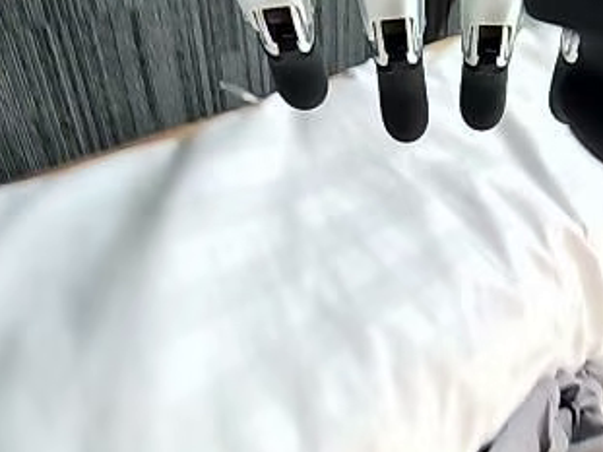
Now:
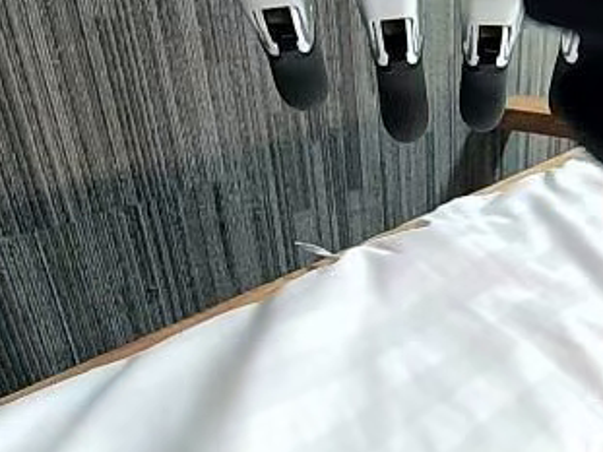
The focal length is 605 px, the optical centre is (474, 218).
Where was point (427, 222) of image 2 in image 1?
[354, 76]
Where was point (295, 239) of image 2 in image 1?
[222, 82]
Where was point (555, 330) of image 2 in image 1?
[467, 191]
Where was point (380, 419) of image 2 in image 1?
[295, 256]
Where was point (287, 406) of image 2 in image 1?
[206, 238]
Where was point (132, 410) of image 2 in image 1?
[51, 230]
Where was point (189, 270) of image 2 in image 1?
[107, 106]
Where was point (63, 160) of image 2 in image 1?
out of view
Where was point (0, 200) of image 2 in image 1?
out of view
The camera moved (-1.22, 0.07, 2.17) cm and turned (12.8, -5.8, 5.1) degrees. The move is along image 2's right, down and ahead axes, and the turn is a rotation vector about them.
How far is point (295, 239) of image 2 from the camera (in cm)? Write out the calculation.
Same point in image 1: (222, 82)
Lens distortion: small
With the camera's turn undone = (222, 82) rotated by (-12.8, 5.8, -5.1) degrees = (291, 241)
Shift in x = 291 - 295 = -4 px, too small to triangulate
Depth by eye ≈ 84.6 cm
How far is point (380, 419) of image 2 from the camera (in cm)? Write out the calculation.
Same point in image 1: (295, 256)
Lens distortion: small
With the camera's turn undone = (295, 256) rotated by (-12.8, 5.8, -5.1) degrees = (364, 407)
Shift in x = 364 - 380 = -16 px
Pixels from centre = 364 - 474 = -110 px
Depth = (focal length × move right - pixels from centre × move ahead) / shift = (605 × (-1.22) - (-110) × 2.17) / (-16) = (-738.1 - (-238.7)) / (-16) = -499.4 / (-16) = 31.2 cm
